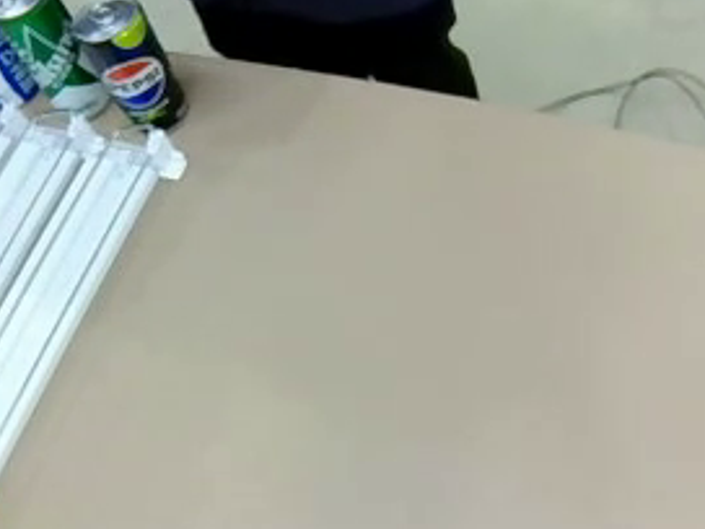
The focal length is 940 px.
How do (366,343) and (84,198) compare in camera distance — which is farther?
(84,198)

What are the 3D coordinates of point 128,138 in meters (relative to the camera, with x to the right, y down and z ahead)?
(-0.173, -0.099, 0.718)

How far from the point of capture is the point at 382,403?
0.582 m

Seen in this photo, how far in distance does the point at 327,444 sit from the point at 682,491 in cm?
21.7

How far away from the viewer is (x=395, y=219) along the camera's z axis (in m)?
0.644

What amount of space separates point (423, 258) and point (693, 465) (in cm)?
22.0

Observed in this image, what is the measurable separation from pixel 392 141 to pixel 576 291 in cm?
17.5

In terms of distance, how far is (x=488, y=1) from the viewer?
6.314 feet

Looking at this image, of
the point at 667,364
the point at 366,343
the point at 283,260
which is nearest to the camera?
the point at 667,364

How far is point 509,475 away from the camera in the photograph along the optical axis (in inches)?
21.46

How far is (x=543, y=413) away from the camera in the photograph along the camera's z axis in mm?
560

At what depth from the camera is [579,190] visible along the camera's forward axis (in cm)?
63.0

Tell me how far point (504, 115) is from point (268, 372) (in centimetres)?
24.9

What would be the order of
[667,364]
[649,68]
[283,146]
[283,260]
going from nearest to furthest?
[667,364] < [283,260] < [283,146] < [649,68]

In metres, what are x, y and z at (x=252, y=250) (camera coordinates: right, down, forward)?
(-0.069, -0.010, 0.653)

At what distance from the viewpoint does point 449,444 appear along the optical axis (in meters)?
0.561

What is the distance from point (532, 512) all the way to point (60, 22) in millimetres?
482

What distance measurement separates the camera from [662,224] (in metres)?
0.606

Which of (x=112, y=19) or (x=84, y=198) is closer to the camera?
(x=112, y=19)

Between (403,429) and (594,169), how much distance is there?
0.222m

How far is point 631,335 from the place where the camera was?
574 mm

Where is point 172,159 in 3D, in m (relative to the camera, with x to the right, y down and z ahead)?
(-0.132, -0.078, 0.689)
